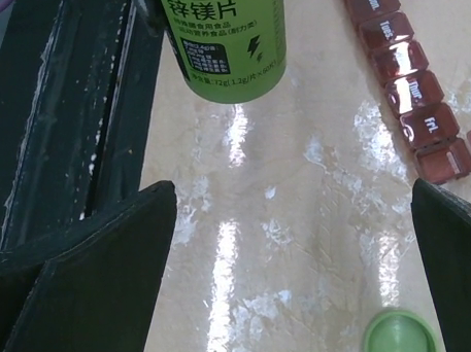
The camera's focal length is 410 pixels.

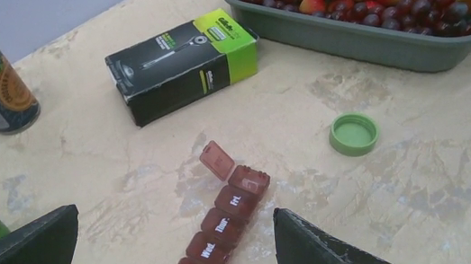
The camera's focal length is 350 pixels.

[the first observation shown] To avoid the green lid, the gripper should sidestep left.
